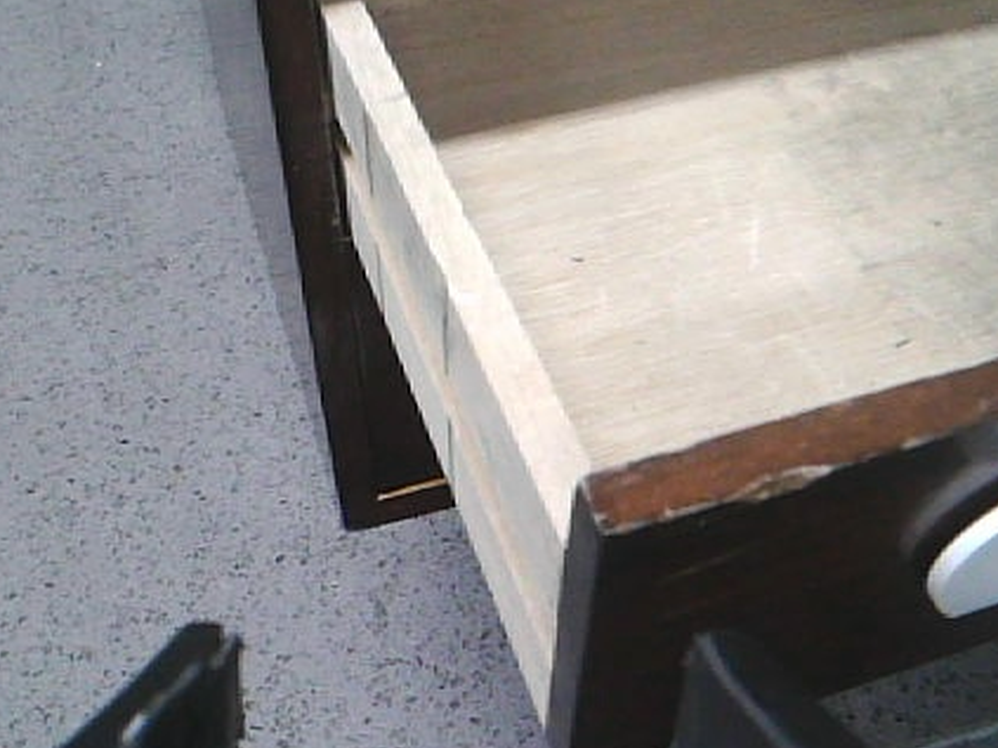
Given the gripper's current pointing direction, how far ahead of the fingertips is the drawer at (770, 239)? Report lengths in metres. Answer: 0.182 m
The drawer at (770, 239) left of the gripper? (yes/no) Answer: no
